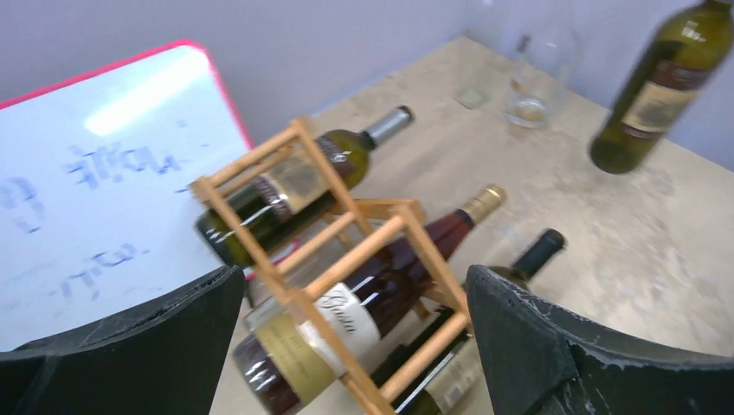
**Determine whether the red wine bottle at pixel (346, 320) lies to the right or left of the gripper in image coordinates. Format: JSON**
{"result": "left"}

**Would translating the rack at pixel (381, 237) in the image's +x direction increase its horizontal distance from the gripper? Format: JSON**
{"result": true}

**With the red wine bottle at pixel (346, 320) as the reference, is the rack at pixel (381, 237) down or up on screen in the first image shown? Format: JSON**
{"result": "up"}

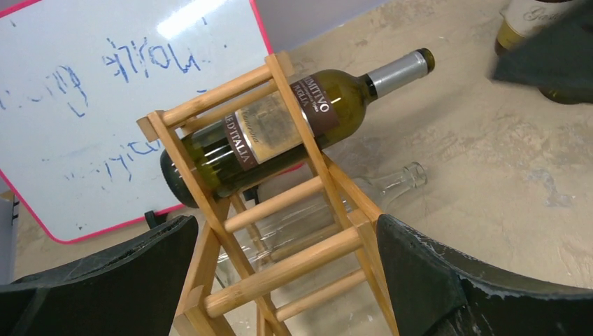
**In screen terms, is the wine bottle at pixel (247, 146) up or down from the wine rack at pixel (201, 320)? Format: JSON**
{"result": "up"}

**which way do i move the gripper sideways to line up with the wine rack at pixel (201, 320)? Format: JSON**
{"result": "left"}

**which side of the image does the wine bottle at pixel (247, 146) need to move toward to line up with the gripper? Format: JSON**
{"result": "right"}

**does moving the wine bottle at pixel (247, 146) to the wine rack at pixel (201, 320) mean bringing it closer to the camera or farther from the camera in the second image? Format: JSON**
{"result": "closer"}

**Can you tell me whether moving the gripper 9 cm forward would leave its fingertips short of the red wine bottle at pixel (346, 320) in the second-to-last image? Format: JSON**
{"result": false}

